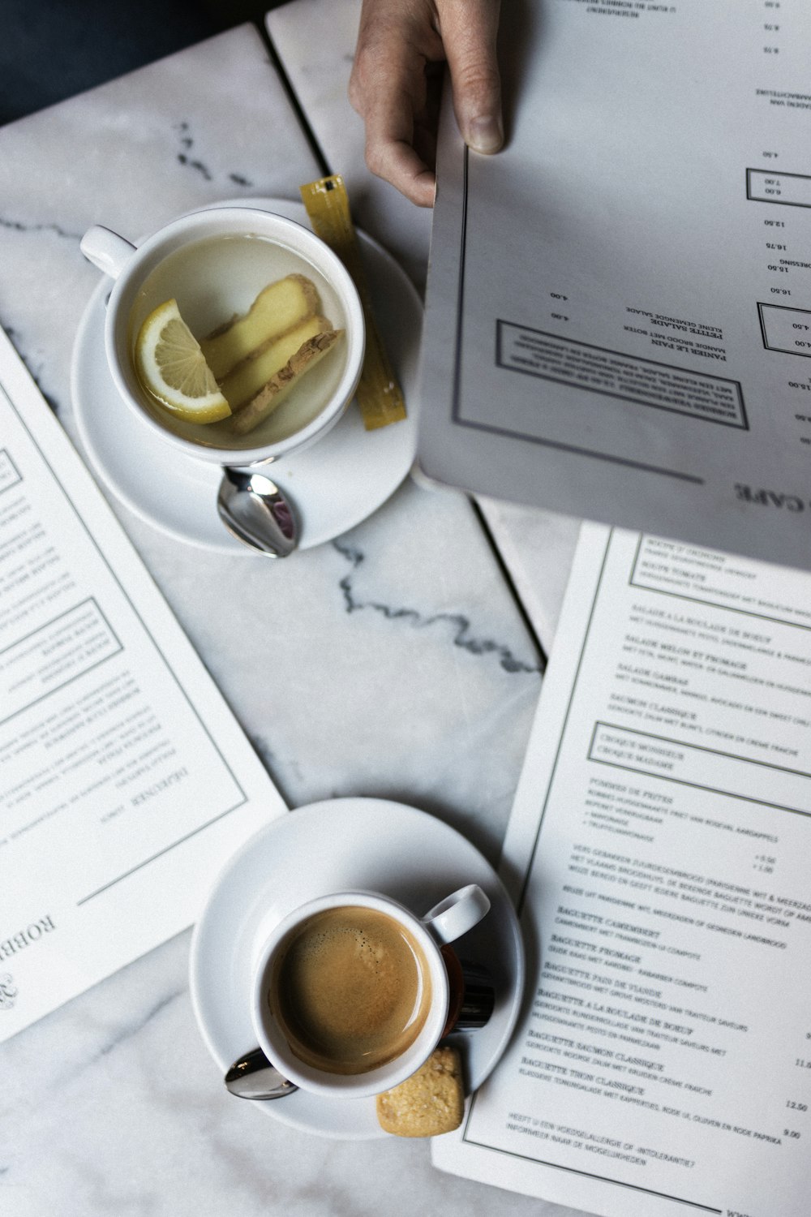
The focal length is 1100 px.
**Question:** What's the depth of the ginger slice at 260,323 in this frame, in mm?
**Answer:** 481

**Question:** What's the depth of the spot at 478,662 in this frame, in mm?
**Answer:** 519

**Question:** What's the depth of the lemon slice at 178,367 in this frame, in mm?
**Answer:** 465

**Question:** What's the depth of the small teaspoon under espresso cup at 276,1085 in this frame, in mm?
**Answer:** 474

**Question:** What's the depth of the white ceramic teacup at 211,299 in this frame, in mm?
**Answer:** 487

